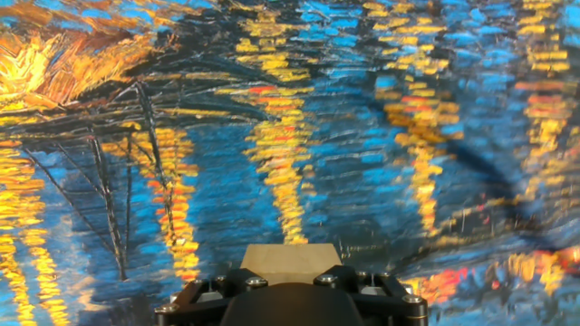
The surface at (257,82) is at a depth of 39 cm.
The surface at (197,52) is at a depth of 38 cm.
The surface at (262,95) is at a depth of 39 cm.
